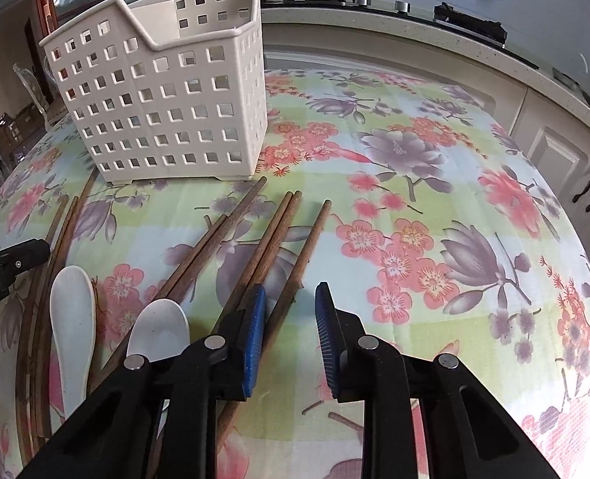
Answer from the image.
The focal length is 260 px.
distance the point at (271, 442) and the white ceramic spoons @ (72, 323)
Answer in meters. 0.126 m
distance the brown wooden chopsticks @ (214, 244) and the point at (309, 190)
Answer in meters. 0.075 m
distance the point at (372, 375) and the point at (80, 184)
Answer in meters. 0.297 m
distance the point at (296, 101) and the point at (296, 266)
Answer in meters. 0.219 m
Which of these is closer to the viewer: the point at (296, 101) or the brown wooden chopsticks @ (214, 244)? the brown wooden chopsticks @ (214, 244)
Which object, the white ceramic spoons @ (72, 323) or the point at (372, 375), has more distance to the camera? the white ceramic spoons @ (72, 323)
